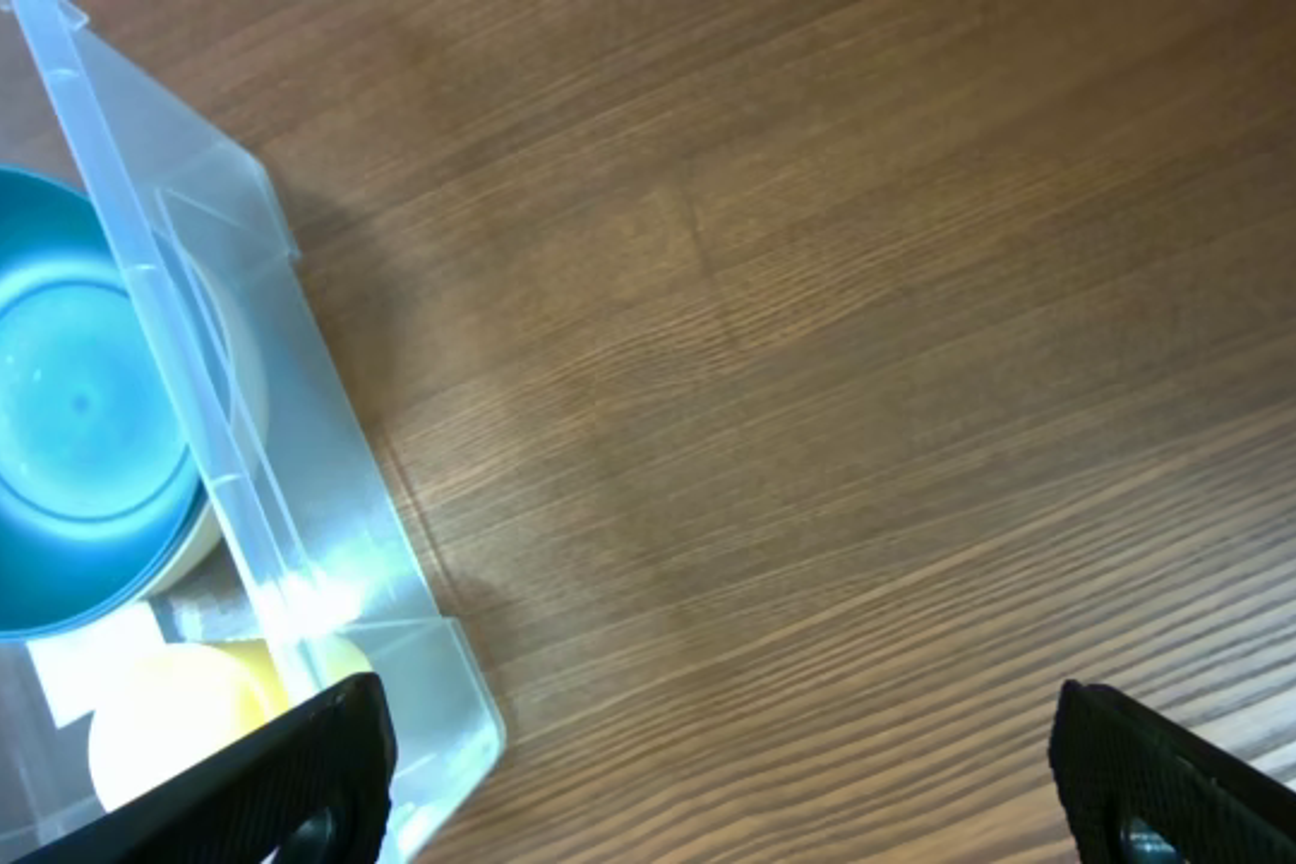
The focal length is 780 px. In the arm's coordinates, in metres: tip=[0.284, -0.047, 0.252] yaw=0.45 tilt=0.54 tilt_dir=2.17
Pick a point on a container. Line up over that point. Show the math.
Container: at (85, 121)
Going straight down, the gripper lands at: (797, 564)
Error right in the picture ≈ -0.247 m
Error up in the picture ≈ 0.160 m
Picture right, in the arm's axes = (cos(yaw), sin(yaw)) = (cos(0.45), sin(0.45)) = (0.900, 0.435)
Picture up, in the arm's axes = (-sin(yaw), cos(yaw)) = (-0.435, 0.900)
Move = error right × picture right + error up × picture up = -0.247 × (0.900, 0.435) + 0.160 × (-0.435, 0.900) = (-0.292, 0.037) m
New position = tip + move = (0.284, -0.047) + (-0.292, 0.037) = (-0.008, -0.010) m
Length of the move = √((-0.292)² + 0.037²) = 0.294 m
Already lined up (within 0.02 m)? 0.294 ≥ 0.02, so no
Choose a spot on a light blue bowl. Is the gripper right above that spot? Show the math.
Light blue bowl: at (90, 478)
Going straight down, the gripper lands at: (797, 564)
Error right in the picture ≈ -0.342 m
Error up in the picture ≈ 0.039 m
Picture right, in the arm's axes = (cos(yaw), sin(yaw)) = (cos(0.45), sin(0.45)) = (0.900, 0.435)
Picture up, in the arm's axes = (-sin(yaw), cos(yaw)) = (-0.435, 0.900)
Move = error right × picture right + error up × picture up = -0.342 × (0.900, 0.435) + 0.039 × (-0.435, 0.900) = (-0.325, -0.114) m
New position = tip + move = (0.284, -0.047) + (-0.325, -0.114) = (-0.041, -0.161) m
Length of the move = √((-0.325)² + (-0.114)²) = 0.344 m
Lined up (within 0.02 m)? 0.344 ≥ 0.02, so no
